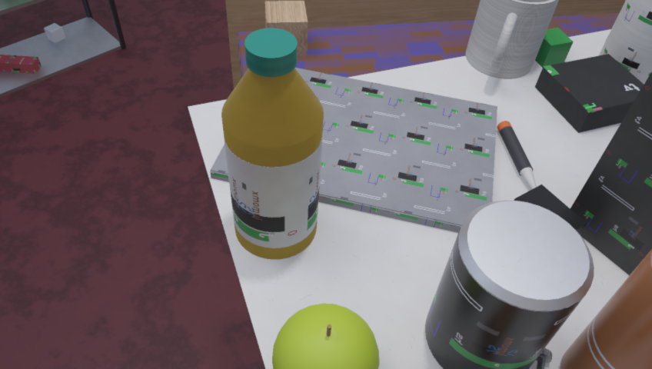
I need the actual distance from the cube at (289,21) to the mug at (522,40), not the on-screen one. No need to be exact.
About 24 centimetres
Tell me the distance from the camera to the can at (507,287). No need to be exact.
About 28 centimetres
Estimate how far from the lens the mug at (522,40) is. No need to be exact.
About 55 centimetres
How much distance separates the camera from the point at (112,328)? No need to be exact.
About 128 centimetres
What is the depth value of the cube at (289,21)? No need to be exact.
About 57 centimetres
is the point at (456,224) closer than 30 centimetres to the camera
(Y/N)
N
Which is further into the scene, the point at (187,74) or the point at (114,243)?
The point at (187,74)
